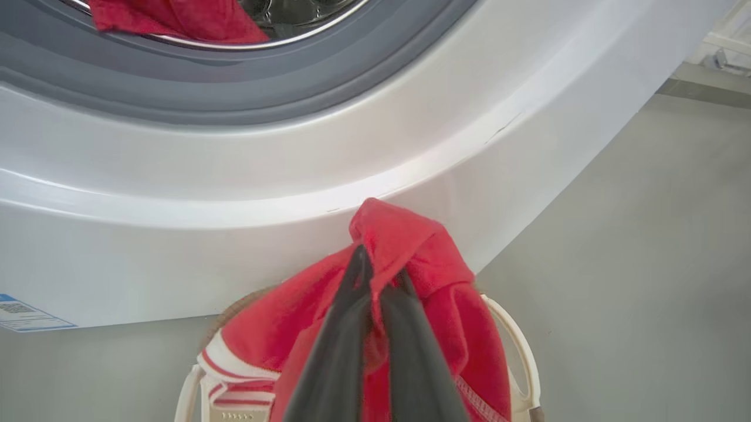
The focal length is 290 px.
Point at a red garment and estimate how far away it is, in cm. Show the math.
Position in the image: (212, 21)
Opposite edges: (94, 21), (253, 21)
Span in pixels = 253 − 94 = 159 px
Real span ≈ 9.9 cm
Depth = focal length × real span ÷ span in pixels = 290 × 9.9 ÷ 159 = 18.1 cm
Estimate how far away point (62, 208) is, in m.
0.192
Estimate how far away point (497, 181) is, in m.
0.245
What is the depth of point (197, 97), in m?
0.177
